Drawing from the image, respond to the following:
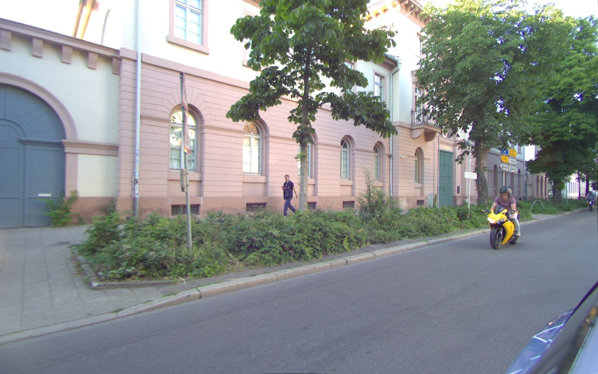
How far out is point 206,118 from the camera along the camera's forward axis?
468 inches

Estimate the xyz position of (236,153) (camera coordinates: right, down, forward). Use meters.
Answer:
(-2.41, -1.20, 12.71)

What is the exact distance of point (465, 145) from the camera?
49.5ft

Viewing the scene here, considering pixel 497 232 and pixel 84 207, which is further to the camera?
pixel 84 207

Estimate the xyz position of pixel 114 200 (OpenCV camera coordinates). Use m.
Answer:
(-5.89, 0.54, 10.08)

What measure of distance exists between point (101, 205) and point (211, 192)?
3643 millimetres

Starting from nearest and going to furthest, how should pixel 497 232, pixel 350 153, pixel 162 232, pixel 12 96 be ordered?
pixel 162 232 → pixel 497 232 → pixel 12 96 → pixel 350 153

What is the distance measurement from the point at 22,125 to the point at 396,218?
1208 centimetres

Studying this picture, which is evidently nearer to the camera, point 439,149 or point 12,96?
point 12,96

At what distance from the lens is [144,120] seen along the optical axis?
10426mm

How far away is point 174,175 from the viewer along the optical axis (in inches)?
443

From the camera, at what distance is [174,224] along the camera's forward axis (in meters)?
6.08

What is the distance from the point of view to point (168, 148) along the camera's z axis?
11175 mm

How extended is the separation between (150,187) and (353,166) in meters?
11.2

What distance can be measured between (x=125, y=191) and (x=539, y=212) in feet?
86.6

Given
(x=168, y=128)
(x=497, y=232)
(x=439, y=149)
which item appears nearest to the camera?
(x=497, y=232)

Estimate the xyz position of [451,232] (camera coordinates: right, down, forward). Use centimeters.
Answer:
(540, 165, 1068)

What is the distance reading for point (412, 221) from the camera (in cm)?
1024

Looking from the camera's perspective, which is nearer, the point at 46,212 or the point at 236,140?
the point at 46,212

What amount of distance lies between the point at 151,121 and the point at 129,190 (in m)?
2.36

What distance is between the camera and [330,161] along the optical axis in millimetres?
16399

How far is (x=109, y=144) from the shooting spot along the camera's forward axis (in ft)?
32.9

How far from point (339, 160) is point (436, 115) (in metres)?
5.28
